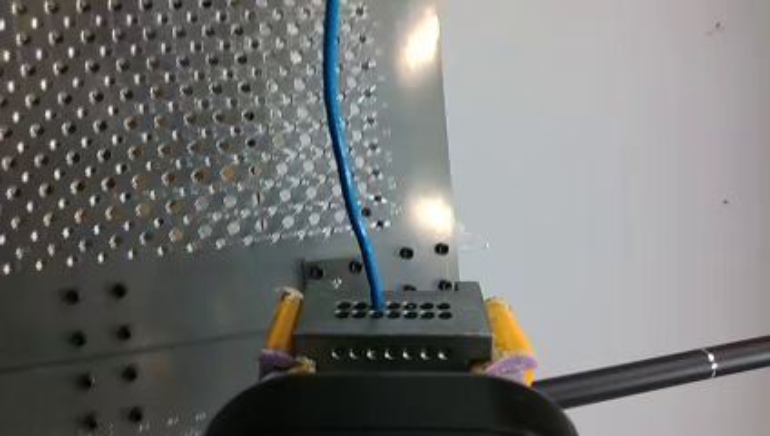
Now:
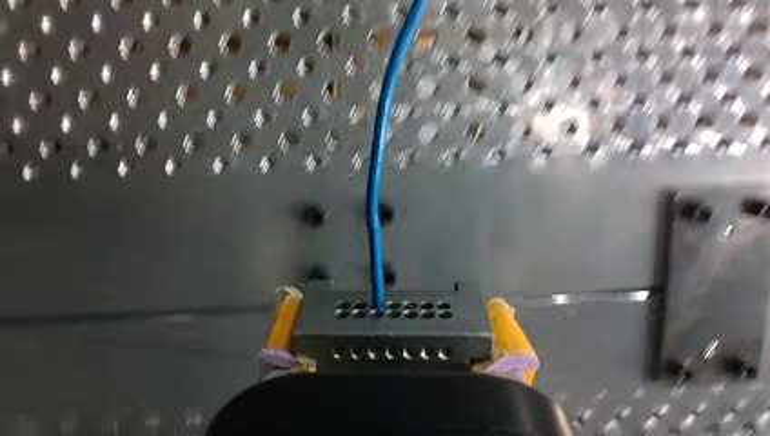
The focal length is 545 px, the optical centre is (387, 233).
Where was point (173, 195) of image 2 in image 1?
out of view
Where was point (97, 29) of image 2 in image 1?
out of view
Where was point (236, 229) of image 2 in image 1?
[21, 310]
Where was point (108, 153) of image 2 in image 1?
out of view
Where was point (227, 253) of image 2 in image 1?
[16, 326]
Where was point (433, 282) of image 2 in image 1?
[160, 332]
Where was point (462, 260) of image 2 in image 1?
[177, 316]
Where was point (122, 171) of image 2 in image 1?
out of view
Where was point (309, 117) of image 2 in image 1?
[66, 235]
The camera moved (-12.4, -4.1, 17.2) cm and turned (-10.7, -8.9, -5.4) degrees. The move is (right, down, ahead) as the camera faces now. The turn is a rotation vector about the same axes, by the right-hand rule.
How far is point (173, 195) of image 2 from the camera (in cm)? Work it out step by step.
In image 1: out of view, so can't triangulate
Estimated depth ~ 23.6 cm
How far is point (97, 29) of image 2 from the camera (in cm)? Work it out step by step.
In image 1: out of view, so can't triangulate
Estimated depth ~ 21.8 cm
